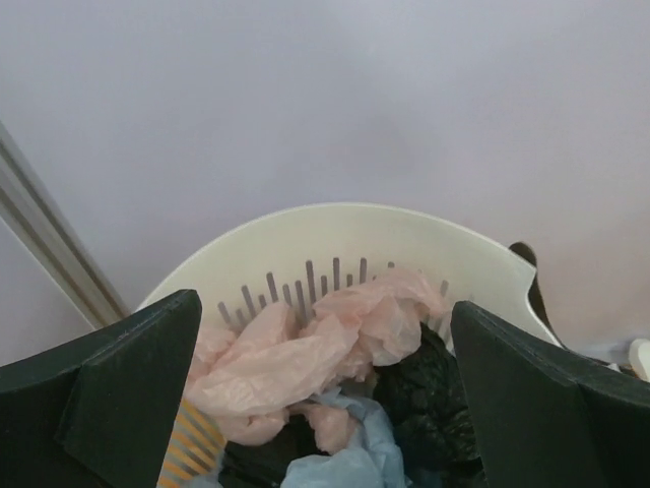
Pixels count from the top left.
Relative to the camera, the spot at pixel (353,184) sits at a depth of 389 mm.
The front-to-back separation from the spot at pixel (30,363) back to the spot at pixel (311,67) is 225 mm.
The camera sees the spot at pixel (145,422) at a depth of 107 mm.
From the lens, the spot at pixel (379,122) is about 343 mm away.
From the spot at pixel (379,122) to the spot at pixel (353,184) it is 64 mm.
